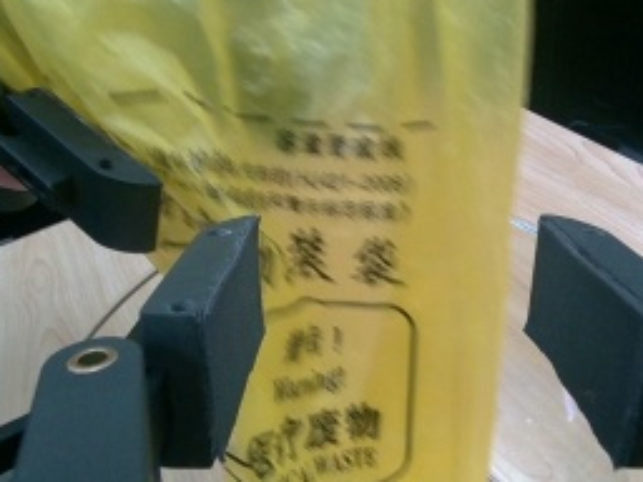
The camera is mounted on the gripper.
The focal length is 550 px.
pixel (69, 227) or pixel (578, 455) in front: pixel (578, 455)
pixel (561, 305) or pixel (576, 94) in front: pixel (561, 305)
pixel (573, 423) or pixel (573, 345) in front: pixel (573, 345)
